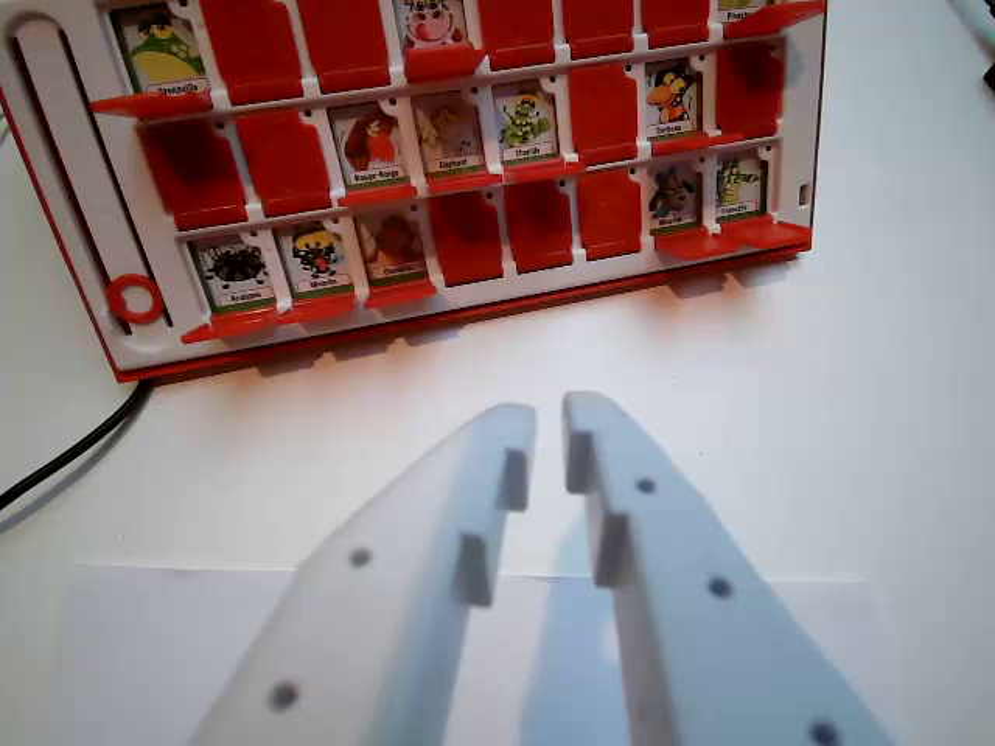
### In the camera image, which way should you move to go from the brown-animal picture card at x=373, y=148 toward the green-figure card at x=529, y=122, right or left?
right

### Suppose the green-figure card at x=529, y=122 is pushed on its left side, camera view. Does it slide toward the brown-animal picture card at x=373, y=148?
no

